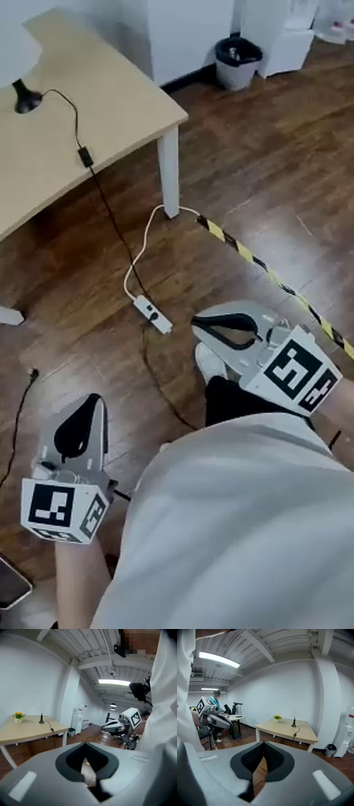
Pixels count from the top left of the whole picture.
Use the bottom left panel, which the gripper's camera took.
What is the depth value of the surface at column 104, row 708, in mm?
5089 mm.

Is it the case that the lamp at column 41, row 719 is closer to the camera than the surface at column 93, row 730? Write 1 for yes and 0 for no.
1

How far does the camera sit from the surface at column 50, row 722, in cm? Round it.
86 cm.

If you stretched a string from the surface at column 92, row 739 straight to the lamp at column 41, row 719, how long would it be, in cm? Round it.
171 cm.

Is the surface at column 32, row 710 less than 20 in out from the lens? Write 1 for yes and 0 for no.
0

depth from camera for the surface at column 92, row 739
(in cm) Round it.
186 cm.

